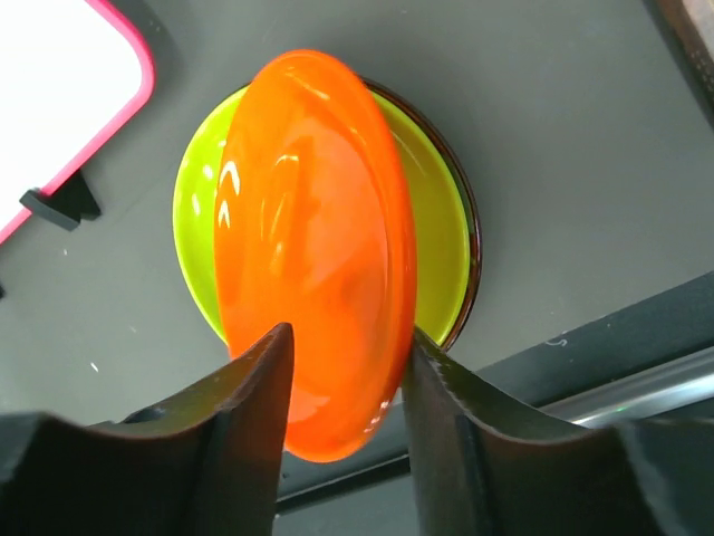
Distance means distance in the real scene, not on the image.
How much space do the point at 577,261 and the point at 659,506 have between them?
171 mm

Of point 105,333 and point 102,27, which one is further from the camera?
point 105,333

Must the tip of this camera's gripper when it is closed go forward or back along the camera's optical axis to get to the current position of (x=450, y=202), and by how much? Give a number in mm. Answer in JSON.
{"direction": "forward", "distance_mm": 20}

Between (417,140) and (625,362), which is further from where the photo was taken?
(625,362)

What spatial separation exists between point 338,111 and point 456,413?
104mm

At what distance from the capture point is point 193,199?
220mm

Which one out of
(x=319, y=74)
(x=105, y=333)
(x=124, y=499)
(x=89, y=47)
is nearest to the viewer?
(x=124, y=499)

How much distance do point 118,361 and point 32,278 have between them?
0.300ft

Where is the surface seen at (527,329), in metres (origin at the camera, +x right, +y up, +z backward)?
(0.079, -0.027, -0.202)

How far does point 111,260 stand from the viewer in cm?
28.8

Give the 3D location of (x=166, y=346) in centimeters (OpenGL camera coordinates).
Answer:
(-12.8, -5.1, -29.4)

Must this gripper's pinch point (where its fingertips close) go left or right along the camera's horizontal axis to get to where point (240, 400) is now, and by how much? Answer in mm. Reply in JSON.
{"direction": "left", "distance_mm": 18}

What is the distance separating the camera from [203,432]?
62 millimetres

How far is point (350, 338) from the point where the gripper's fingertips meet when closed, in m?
0.012

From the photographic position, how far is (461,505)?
0.070 meters

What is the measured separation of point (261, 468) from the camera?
0.097 meters

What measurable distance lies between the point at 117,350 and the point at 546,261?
0.953 ft

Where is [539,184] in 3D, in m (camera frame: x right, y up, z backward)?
(0.076, 0.036, -0.182)

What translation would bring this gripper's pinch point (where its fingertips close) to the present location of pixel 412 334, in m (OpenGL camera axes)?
(0.020, 0.002, 0.021)

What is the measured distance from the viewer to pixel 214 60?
0.218 m

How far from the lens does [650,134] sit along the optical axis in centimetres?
16.3

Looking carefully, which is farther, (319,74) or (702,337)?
(702,337)

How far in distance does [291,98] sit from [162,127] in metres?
0.118

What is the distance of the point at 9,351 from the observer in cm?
36.3

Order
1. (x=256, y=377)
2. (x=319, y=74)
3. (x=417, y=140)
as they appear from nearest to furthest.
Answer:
(x=256, y=377), (x=319, y=74), (x=417, y=140)

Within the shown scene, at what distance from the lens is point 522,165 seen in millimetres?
182

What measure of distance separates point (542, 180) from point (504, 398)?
0.123 meters
